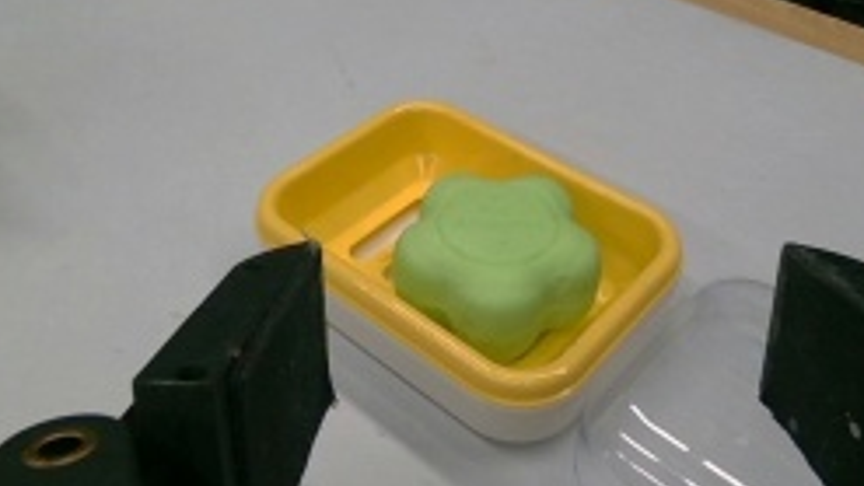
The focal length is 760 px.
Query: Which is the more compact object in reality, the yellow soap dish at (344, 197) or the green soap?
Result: The green soap
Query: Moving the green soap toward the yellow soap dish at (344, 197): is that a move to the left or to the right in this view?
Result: Left
